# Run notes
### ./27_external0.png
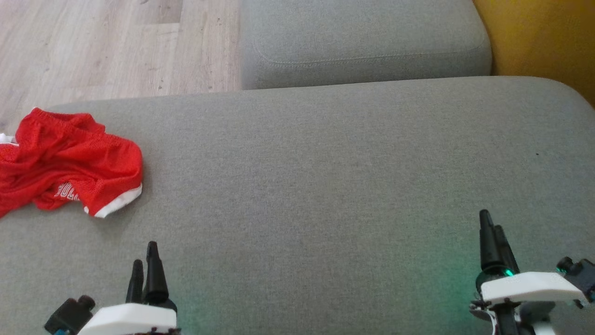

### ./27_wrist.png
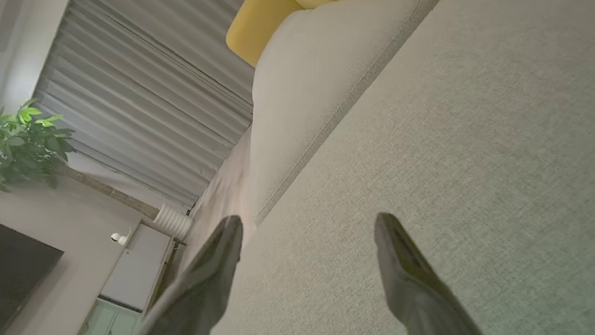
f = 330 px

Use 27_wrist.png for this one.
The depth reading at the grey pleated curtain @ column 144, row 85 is 3.76 meters.
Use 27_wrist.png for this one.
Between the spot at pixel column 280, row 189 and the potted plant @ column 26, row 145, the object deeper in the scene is the potted plant @ column 26, row 145.
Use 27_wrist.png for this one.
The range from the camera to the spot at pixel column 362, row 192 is 0.27 meters.
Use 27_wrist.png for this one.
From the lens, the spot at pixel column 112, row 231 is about 3.24 meters away.
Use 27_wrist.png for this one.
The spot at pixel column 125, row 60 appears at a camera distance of 3.64 meters.
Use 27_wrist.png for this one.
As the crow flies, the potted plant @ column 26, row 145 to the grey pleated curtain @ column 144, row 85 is 1.28 meters.
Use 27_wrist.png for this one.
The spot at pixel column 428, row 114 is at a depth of 0.26 meters.
